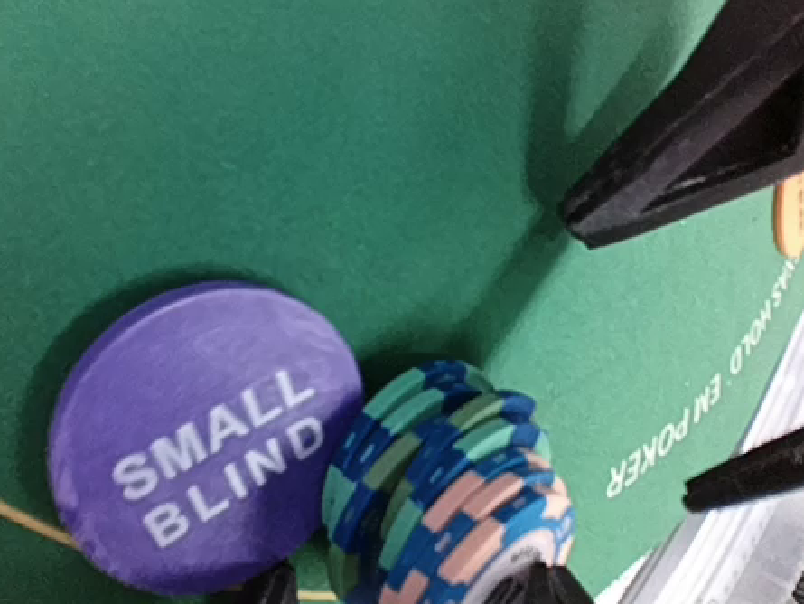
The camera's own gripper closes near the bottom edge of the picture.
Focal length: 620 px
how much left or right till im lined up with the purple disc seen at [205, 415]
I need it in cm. left 2.6 centimeters
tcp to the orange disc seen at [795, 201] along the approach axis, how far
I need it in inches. 5.6 inches
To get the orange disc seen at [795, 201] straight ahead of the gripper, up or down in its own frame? up
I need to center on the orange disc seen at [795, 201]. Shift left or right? right
